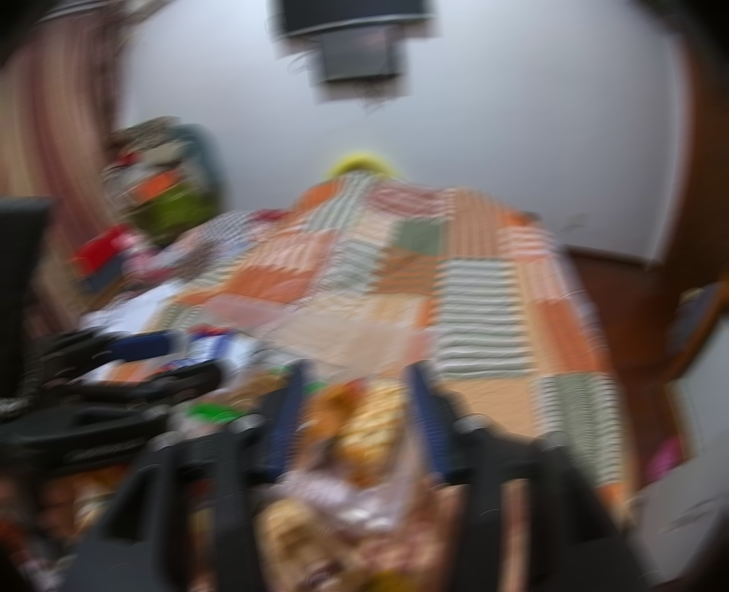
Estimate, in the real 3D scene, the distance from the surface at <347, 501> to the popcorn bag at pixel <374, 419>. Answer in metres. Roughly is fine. About 0.07 metres
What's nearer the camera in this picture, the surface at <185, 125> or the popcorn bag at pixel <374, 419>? The popcorn bag at pixel <374, 419>
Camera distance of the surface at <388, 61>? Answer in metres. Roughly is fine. About 0.91 metres
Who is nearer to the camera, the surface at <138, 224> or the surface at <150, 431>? The surface at <150, 431>
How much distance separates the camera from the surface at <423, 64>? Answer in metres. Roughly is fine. About 0.94 metres
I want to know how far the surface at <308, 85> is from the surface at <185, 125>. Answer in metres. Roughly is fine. About 0.85 metres
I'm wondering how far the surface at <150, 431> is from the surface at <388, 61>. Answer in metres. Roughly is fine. About 1.42 metres
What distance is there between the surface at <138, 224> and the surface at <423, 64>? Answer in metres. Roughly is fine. About 1.76 metres
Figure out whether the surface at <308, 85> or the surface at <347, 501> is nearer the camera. The surface at <347, 501>
